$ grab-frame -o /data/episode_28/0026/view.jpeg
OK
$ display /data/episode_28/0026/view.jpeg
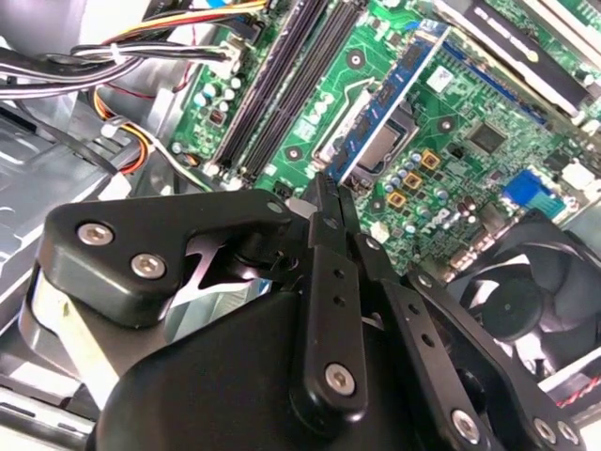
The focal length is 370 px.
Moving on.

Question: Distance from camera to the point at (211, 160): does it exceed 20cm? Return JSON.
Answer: {"answer": true}

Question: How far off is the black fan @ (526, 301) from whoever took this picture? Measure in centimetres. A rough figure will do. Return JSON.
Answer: {"answer_cm": 20}

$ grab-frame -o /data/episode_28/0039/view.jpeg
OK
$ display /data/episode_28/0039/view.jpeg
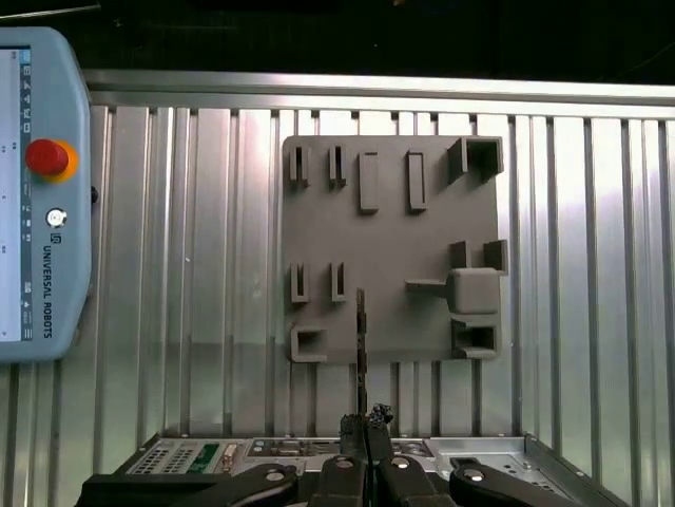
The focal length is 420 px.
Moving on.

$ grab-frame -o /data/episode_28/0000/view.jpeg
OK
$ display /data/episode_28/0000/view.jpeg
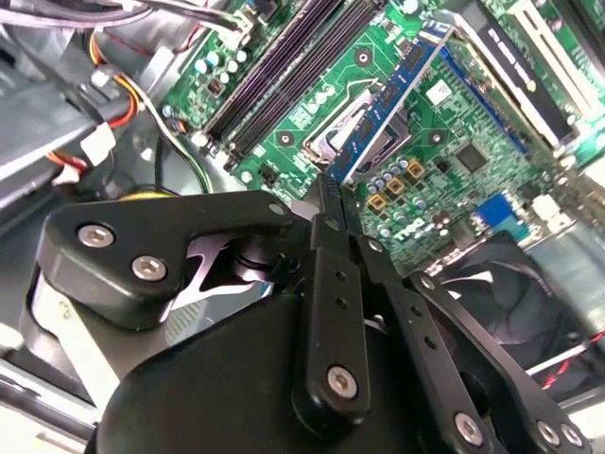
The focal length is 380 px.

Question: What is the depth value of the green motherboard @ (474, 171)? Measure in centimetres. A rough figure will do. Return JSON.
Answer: {"answer_cm": 27}

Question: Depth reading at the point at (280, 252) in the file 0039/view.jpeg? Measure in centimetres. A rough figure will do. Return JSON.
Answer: {"answer_cm": 40}

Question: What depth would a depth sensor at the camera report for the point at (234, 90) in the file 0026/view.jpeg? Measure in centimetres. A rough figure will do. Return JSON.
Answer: {"answer_cm": 24}

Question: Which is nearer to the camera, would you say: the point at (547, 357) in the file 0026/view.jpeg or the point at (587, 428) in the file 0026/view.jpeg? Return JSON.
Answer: {"answer": "point at (587, 428) in the file 0026/view.jpeg"}

